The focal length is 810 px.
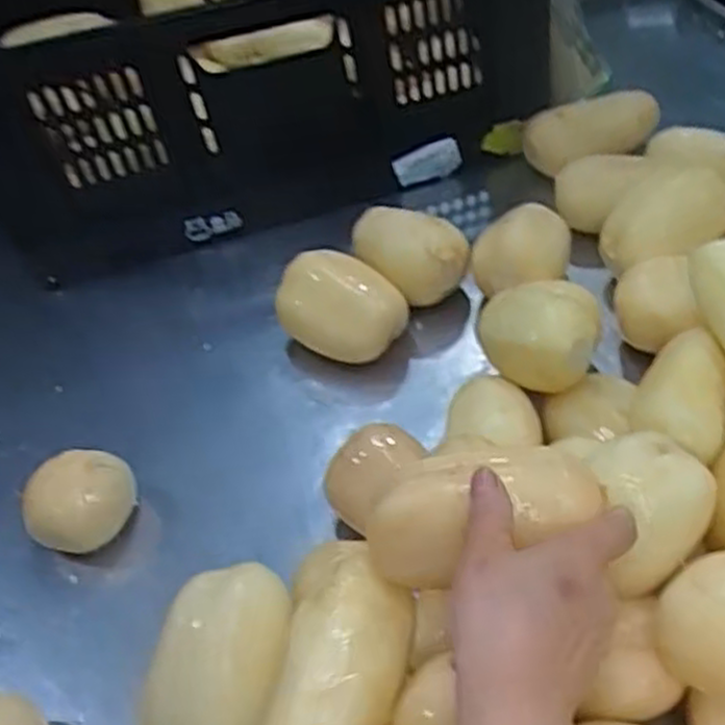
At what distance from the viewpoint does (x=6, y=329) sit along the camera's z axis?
0.89 m

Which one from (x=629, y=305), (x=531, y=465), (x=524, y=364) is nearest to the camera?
(x=531, y=465)

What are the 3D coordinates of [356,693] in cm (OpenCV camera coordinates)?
(-0.3, 16.2, 38.0)

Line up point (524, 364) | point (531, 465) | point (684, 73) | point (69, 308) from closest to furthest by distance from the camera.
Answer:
point (531, 465)
point (524, 364)
point (69, 308)
point (684, 73)

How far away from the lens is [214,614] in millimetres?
457

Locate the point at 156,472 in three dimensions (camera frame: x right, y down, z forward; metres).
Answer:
(-0.175, 0.101, 0.732)

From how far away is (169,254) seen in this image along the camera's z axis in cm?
96.2

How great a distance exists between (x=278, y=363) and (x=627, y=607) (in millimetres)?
451

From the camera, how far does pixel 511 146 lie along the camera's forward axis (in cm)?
98.7

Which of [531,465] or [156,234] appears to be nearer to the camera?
[531,465]

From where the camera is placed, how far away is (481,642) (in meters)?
0.29

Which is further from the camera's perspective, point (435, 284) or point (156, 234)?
point (156, 234)

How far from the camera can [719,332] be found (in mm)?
524

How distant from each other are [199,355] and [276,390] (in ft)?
0.34

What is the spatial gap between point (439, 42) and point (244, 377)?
445 millimetres

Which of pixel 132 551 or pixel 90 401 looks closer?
pixel 132 551

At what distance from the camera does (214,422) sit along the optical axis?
0.76 metres

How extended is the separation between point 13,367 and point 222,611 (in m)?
0.48

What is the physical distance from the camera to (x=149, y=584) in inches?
25.23

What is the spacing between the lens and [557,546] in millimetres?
346

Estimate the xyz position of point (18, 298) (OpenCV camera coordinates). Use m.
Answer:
(-0.344, -0.054, 0.914)

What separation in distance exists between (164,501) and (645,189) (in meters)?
0.51

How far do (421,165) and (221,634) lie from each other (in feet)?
2.20
